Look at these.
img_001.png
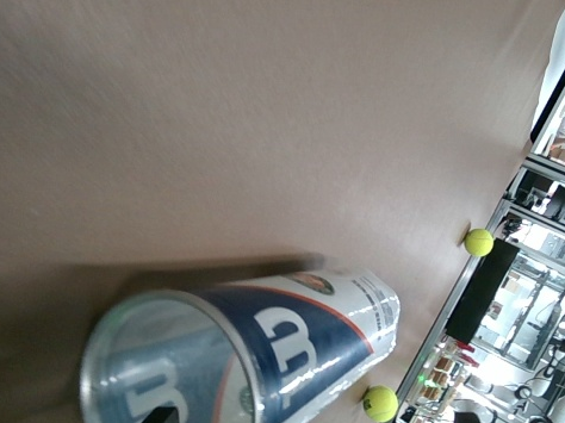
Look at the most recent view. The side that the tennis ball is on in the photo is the right.
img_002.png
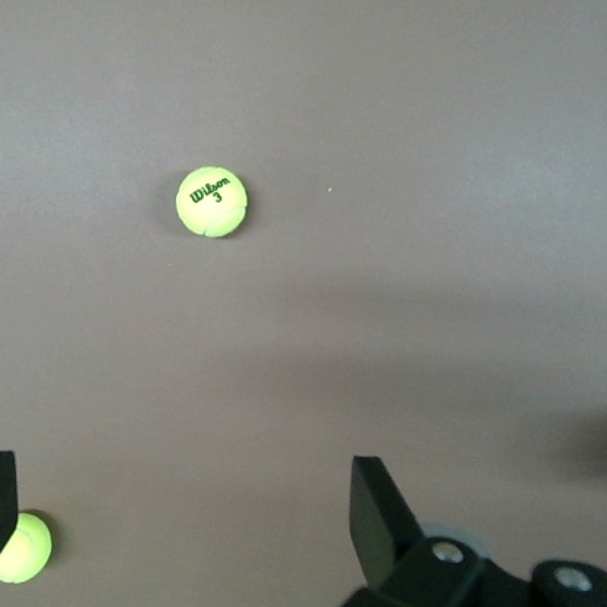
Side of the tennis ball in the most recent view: left.
